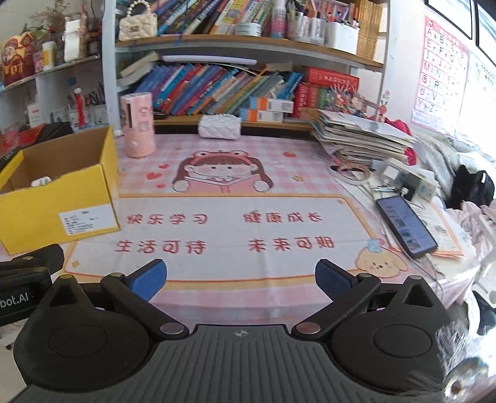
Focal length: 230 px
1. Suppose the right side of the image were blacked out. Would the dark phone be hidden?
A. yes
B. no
A.
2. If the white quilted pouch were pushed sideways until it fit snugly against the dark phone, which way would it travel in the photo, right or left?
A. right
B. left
A.
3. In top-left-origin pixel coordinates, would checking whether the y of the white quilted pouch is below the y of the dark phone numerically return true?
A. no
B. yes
B.
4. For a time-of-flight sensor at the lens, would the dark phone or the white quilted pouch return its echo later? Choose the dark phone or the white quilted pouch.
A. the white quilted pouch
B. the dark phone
A.
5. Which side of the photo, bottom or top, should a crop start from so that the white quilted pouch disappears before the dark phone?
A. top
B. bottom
A.
